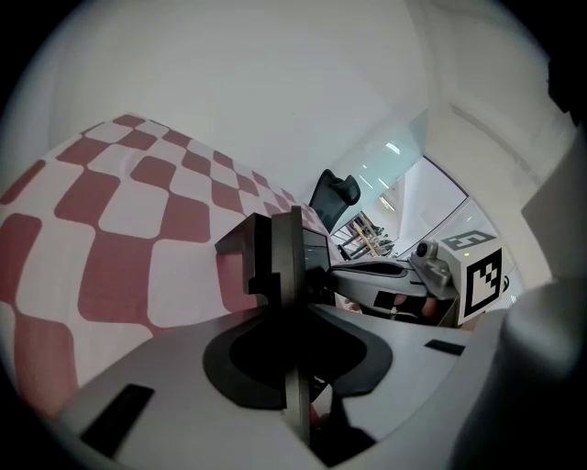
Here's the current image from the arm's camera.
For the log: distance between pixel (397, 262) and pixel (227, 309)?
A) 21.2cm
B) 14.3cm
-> A
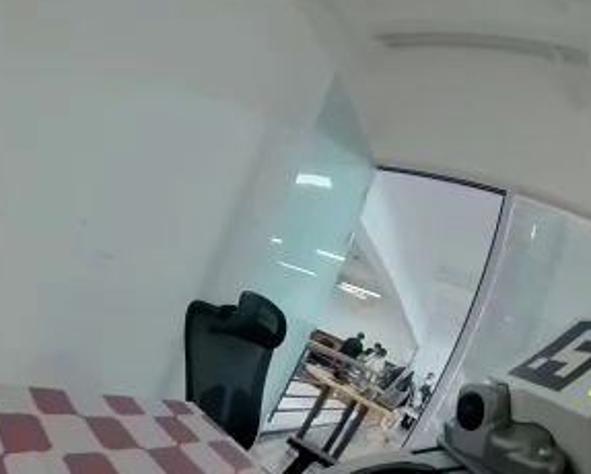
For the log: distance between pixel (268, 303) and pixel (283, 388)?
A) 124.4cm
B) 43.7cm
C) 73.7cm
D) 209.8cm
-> A
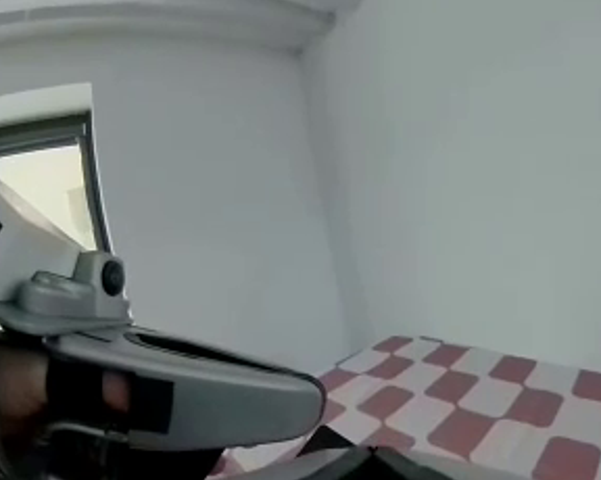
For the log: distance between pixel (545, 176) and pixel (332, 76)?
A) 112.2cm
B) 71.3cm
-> A
